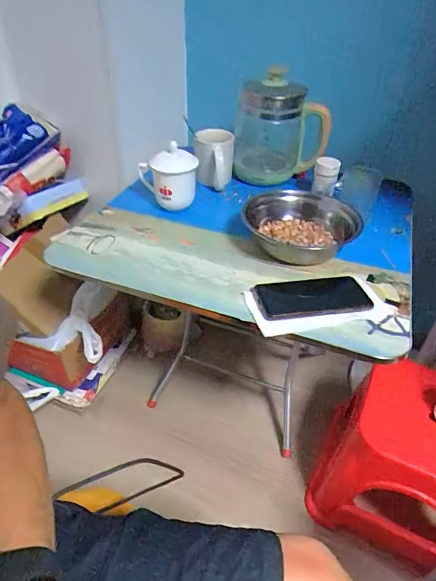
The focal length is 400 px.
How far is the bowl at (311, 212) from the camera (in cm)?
71.1
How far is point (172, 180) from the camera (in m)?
0.703
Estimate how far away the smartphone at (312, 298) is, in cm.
60.3
